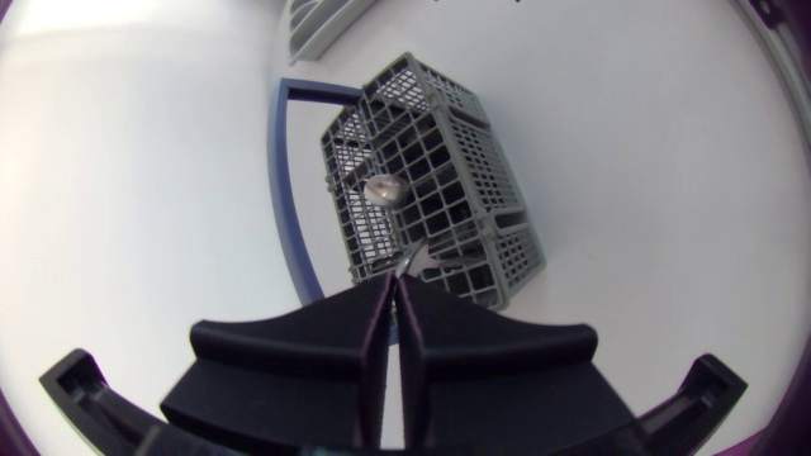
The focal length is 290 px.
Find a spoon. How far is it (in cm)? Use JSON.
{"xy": [384, 190], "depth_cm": 21.3}
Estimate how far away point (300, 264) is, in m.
0.158
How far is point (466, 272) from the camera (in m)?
0.188
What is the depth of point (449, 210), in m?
0.200
